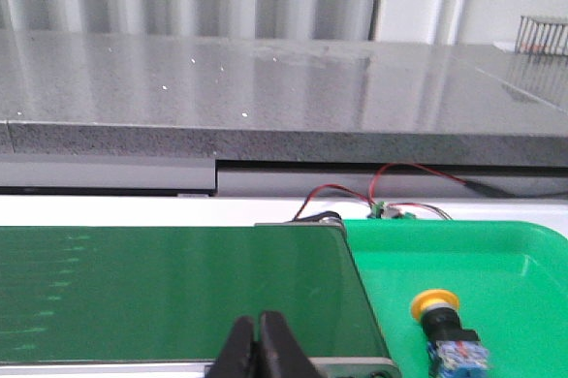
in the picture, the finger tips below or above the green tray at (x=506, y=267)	below
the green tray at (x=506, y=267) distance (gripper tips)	0.43 metres
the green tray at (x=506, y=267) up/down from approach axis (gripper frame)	down: 0.14 metres
